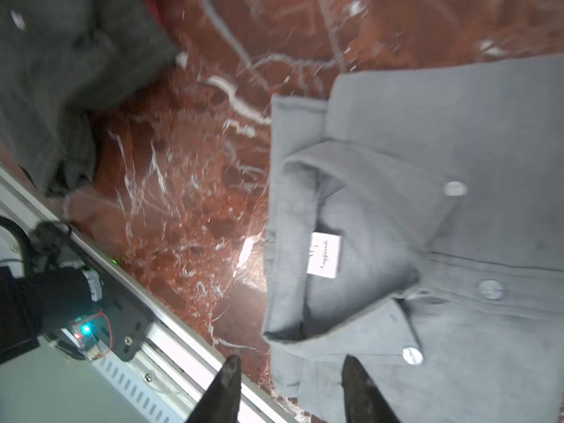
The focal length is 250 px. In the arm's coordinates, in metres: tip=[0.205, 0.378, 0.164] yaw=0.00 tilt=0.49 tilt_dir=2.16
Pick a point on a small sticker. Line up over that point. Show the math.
Small sticker: pixel (323, 243)
Spot straight below the gripper: (326, 279)
Offset right in the image ≈ -0.002 m
Offset up in the image ≈ 0.028 m
Image right, in the arm's axes = (cos(yaw), sin(yaw)) = (cos(0.00), sin(0.00)) = (1.000, 0.000)
Image up, in the arm's axes = (-sin(yaw), cos(yaw)) = (0.000, 1.000)
Move = offset right × image right + offset up × image up = -0.002 × (1.000, 0.000) + 0.028 × (0.000, 1.000) = (-0.002, 0.028) m
Target = tip + move = (0.205, 0.378) + (-0.002, 0.028) = (0.203, 0.406) m
Distance to move = √((-0.002)² + 0.028²) = 0.028 m
Lined up already (within 0.02 m)? 0.028 ≥ 0.02, so no
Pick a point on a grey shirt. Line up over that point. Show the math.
Grey shirt: pixel (457, 169)
Spot straight below the gripper: (326, 279)
Offset right in the image ≈ 0.089 m
Offset up in the image ≈ 0.079 m
Image right, in the arm's axes = (cos(yaw), sin(yaw)) = (cos(0.00), sin(0.00)) = (1.000, 0.000)
Image up, in the arm's axes = (-sin(yaw), cos(yaw)) = (0.000, 1.000)
Move = offset right × image right + offset up × image up = 0.089 × (1.000, 0.000) + 0.079 × (0.000, 1.000) = (0.089, 0.079) m
Target = tip + move = (0.205, 0.378) + (0.089, 0.079) = (0.294, 0.457) m
Distance to move = √(0.089² + 0.079²) = 0.119 m
Lined up already (within 0.02 m)? 0.119 ≥ 0.02, so no
